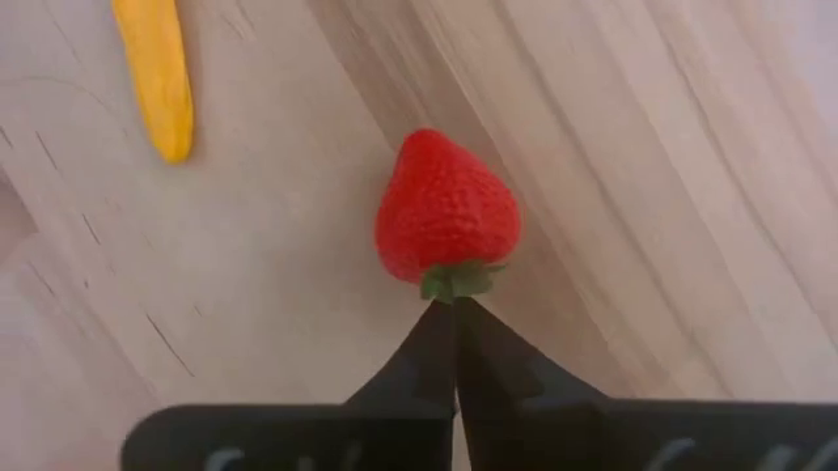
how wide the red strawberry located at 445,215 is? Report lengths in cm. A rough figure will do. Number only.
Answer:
4
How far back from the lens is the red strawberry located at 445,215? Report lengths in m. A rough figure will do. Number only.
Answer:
0.11
